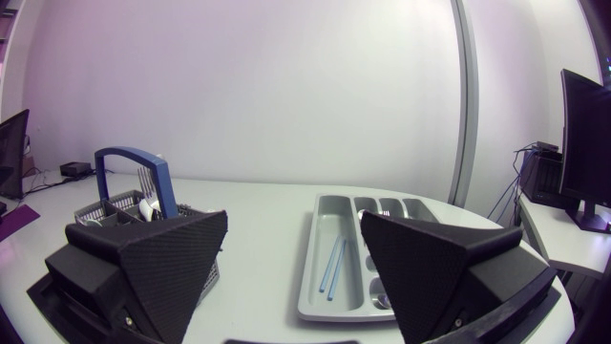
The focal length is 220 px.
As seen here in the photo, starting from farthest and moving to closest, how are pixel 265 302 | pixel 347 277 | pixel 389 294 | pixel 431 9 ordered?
pixel 431 9
pixel 347 277
pixel 265 302
pixel 389 294

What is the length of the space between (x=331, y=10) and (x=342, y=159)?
582mm

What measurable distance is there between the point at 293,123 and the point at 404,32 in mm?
591

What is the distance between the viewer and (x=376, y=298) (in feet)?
0.838

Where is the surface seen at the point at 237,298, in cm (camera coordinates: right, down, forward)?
(-8.7, 20.1, 26.3)

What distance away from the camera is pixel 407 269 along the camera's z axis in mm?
60

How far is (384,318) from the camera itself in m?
0.199

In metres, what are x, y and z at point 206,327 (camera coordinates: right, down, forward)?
(-0.116, 0.213, 0.200)

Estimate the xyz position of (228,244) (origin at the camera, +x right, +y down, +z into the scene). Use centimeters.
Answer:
(-13.9, 16.9, 40.4)

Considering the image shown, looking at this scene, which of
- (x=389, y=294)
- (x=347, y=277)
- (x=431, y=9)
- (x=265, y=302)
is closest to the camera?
(x=389, y=294)

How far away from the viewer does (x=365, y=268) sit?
280 mm

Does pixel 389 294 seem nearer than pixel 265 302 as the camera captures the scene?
Yes

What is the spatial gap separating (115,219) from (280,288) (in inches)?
11.35

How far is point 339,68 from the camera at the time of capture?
0.729 meters

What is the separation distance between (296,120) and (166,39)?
2.191 ft

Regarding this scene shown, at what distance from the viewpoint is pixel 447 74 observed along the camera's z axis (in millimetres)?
715

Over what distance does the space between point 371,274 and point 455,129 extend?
32.87 inches

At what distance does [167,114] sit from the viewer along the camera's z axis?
766mm

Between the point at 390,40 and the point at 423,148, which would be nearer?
the point at 390,40

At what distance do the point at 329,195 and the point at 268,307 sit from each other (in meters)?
0.335

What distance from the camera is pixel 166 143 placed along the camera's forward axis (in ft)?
2.603

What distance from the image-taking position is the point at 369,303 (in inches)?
8.64

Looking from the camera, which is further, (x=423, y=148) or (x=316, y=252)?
(x=423, y=148)
